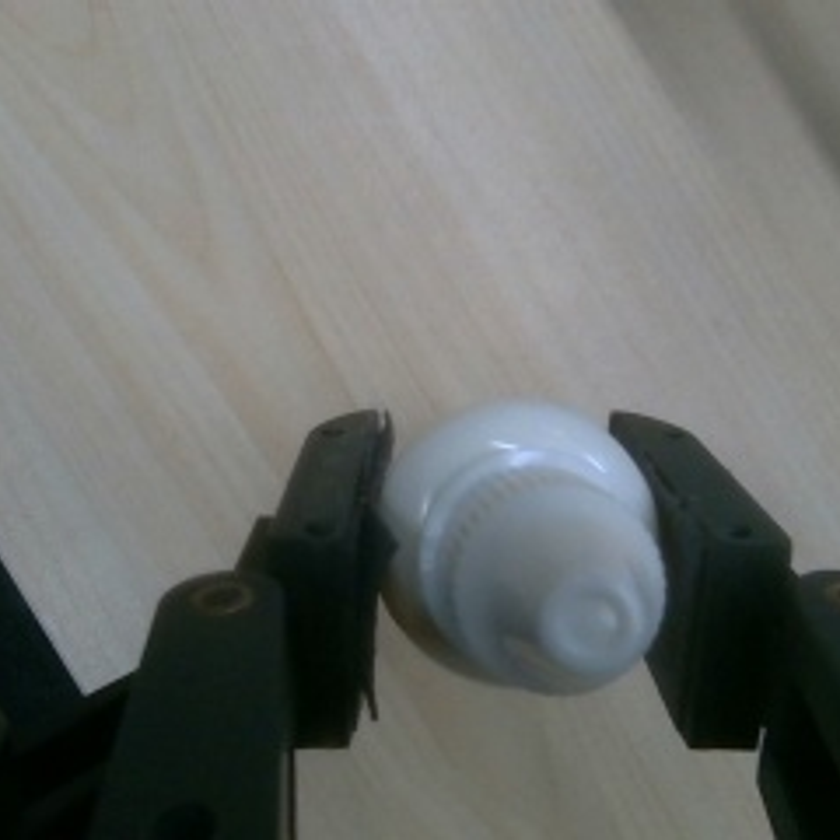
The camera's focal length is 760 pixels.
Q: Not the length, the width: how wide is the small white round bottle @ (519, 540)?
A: 2.8 cm
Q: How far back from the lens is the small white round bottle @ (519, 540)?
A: 7.2 cm
